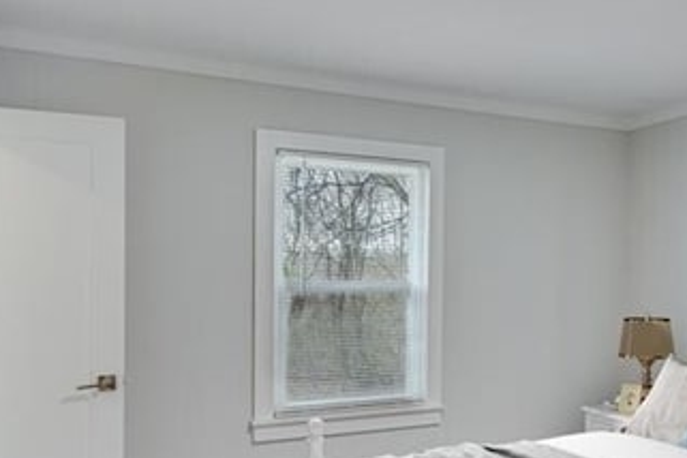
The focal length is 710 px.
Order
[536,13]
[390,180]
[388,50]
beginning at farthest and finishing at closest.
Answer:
1. [390,180]
2. [388,50]
3. [536,13]

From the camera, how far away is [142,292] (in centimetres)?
354

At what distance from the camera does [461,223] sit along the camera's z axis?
4.18m

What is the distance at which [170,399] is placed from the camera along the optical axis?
11.7ft

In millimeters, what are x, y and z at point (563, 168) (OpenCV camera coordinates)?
(1404, -387, 4434)

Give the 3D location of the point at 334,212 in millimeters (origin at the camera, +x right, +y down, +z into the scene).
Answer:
(-36, -82, 3952)

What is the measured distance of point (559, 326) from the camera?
4.37m

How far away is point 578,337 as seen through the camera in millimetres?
4419

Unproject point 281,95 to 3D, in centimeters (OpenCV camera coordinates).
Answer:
(-31, -69, 383)

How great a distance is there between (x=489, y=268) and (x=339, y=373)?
1104 millimetres

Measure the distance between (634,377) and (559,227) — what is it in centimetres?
111

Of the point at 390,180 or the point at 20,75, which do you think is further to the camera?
the point at 390,180

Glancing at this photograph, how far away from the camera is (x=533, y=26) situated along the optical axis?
3007mm

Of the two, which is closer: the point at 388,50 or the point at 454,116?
the point at 388,50

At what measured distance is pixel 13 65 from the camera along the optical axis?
3.40 meters

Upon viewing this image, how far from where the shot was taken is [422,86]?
400 cm

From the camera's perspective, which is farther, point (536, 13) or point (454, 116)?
point (454, 116)

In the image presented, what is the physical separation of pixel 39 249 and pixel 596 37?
257cm

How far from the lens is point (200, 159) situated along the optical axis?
368cm

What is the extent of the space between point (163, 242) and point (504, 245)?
77.2 inches

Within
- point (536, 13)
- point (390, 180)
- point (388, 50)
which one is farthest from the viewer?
point (390, 180)

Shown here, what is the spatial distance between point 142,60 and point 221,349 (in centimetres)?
144

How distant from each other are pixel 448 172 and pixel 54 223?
2.08 metres
